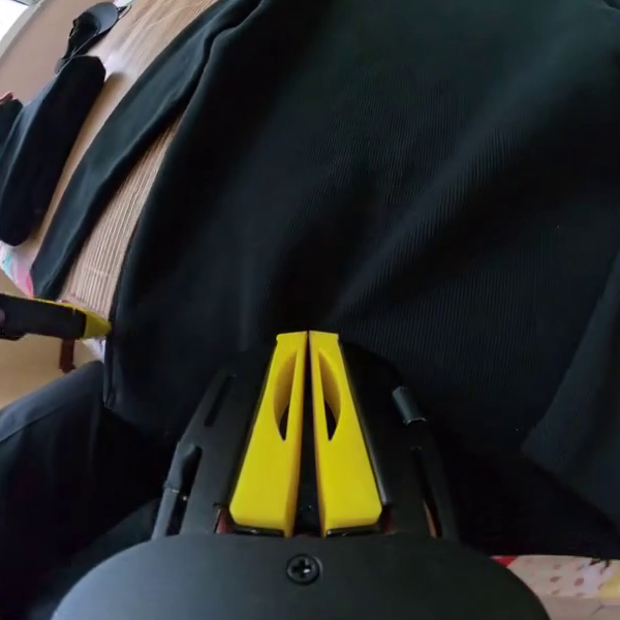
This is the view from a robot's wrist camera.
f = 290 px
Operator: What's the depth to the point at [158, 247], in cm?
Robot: 17.7 centimetres
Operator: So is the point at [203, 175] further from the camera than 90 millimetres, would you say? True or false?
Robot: true
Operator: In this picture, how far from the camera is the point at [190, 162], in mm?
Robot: 165 millimetres
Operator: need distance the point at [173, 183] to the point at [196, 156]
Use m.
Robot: 0.023 metres
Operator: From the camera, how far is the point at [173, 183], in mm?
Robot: 167 millimetres
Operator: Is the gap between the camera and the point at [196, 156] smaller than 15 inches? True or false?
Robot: true
